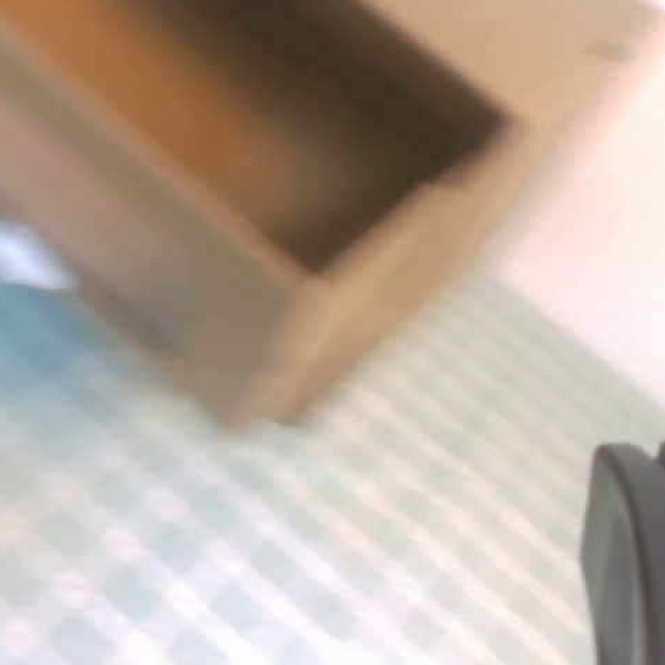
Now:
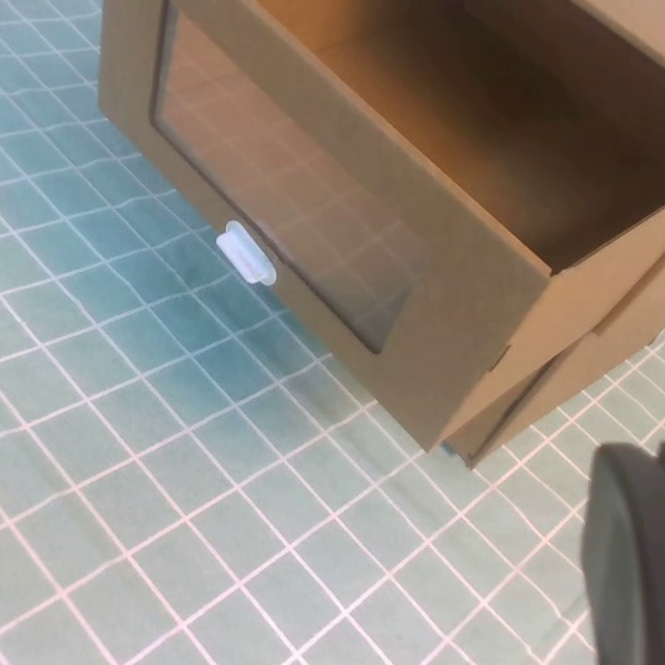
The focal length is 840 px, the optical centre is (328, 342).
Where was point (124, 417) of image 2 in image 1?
out of view
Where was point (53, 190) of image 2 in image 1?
out of view
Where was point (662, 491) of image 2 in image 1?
on the gripper
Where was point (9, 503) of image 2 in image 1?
out of view
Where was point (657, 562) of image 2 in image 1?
on the gripper
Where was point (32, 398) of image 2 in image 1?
out of view
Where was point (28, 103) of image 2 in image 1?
out of view
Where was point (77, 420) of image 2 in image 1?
out of view
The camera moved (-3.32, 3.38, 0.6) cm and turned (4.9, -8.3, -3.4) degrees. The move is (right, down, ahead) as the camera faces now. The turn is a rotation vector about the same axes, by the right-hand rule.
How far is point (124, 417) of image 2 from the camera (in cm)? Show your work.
In image 1: out of view, so can't triangulate
Depth by eye: about 50.5 cm
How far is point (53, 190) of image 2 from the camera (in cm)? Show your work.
In image 1: out of view, so can't triangulate
Depth by eye: about 62.1 cm
